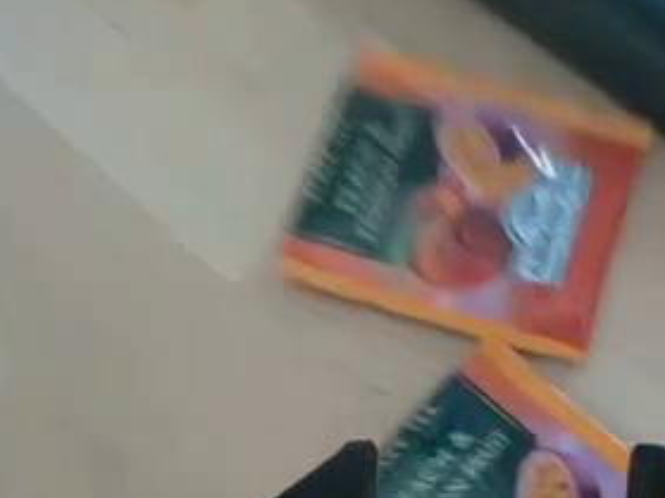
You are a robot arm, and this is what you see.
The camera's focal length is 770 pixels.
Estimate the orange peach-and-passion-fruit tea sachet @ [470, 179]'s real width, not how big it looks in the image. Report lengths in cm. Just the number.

7.4

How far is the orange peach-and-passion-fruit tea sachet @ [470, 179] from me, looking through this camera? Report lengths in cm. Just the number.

18.4

